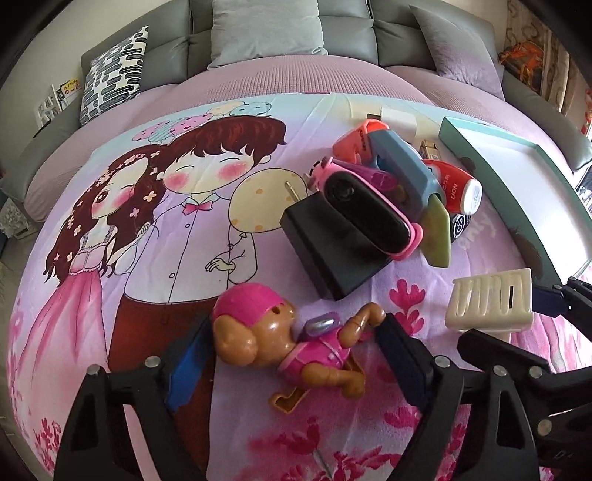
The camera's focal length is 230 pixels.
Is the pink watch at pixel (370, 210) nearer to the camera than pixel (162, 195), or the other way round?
the pink watch at pixel (370, 210)

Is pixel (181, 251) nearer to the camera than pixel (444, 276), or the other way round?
pixel (444, 276)

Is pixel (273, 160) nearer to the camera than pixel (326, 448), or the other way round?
pixel (326, 448)

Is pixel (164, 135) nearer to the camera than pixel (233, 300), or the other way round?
pixel (233, 300)

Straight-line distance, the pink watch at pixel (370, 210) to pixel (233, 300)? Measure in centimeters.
6.9 cm

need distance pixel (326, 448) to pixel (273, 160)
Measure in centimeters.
21.3 cm

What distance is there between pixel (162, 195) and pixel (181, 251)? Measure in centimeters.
7.2 cm

